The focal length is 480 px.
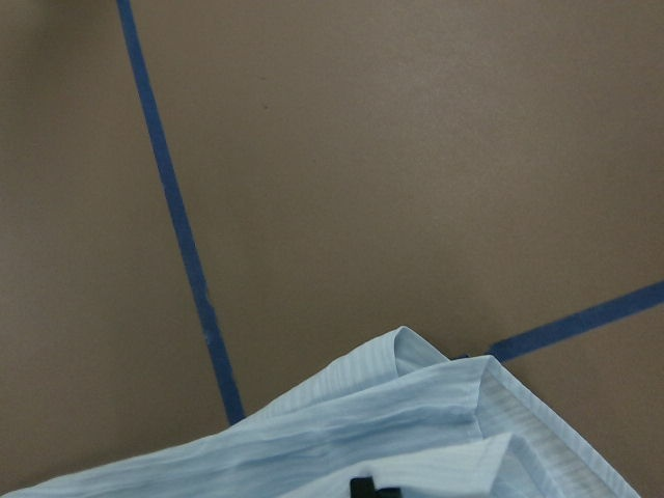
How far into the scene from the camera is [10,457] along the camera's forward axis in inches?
10.71

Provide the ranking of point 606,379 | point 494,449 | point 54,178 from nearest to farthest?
point 494,449 < point 606,379 < point 54,178

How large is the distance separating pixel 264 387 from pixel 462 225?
0.14 meters

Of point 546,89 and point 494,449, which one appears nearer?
point 494,449

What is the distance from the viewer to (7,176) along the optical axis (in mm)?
325

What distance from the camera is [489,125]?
0.27m

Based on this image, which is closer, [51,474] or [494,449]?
[494,449]

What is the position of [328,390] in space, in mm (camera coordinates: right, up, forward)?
(-2, -71, 236)

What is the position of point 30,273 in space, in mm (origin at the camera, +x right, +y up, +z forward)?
(-191, -16, 302)

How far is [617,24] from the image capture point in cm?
26.4

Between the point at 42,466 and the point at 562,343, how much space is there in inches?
11.30

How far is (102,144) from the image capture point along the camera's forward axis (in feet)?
1.04

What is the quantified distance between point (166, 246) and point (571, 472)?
24.3 centimetres

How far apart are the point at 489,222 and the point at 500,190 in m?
0.02

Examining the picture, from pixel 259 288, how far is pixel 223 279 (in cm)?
2.3

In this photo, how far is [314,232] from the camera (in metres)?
0.27

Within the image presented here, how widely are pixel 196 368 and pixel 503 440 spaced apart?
161mm

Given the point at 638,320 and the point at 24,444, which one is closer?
the point at 638,320

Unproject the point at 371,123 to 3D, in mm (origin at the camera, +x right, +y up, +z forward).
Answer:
(23, 73, 284)

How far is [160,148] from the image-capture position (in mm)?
308

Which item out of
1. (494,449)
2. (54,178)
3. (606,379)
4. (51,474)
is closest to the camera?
(494,449)

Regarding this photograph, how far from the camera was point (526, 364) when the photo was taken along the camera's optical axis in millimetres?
235

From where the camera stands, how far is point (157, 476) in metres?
0.25
